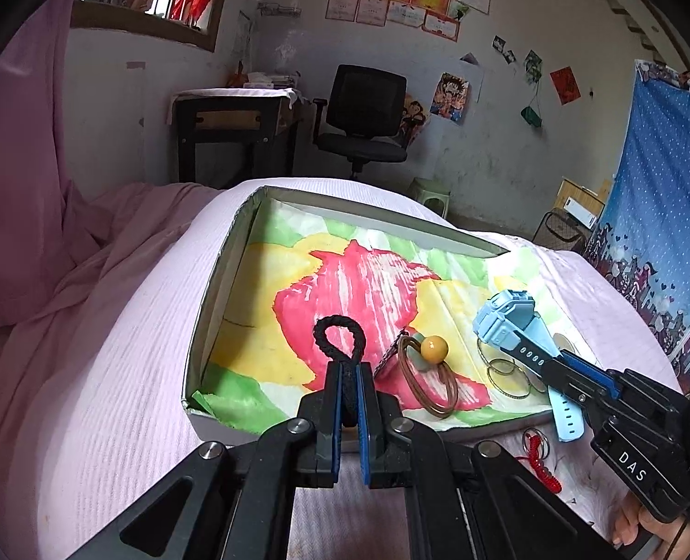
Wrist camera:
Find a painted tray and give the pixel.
(242,235)
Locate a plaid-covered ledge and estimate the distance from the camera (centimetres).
The camera can't see the plaid-covered ledge from here.
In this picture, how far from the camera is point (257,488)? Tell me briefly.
4.8 cm.
